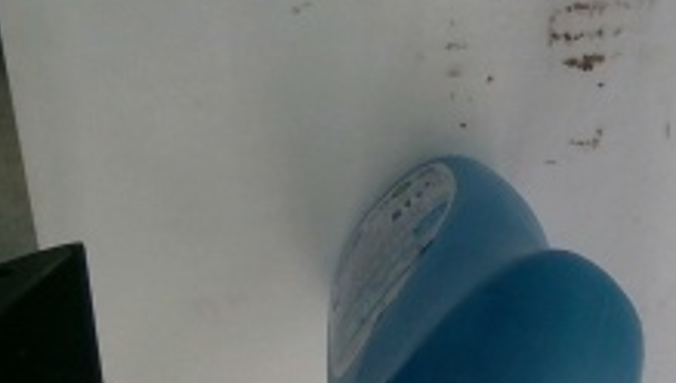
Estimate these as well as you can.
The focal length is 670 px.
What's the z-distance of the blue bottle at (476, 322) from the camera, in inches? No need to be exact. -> It's about 5 in away.
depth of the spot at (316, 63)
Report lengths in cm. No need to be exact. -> Depth: 28 cm.
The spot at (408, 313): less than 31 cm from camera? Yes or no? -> Yes.
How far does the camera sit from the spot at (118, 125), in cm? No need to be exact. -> It's 29 cm away.
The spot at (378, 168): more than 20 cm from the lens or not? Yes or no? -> Yes.
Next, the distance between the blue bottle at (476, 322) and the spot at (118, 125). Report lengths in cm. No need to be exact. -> Roughly 20 cm.
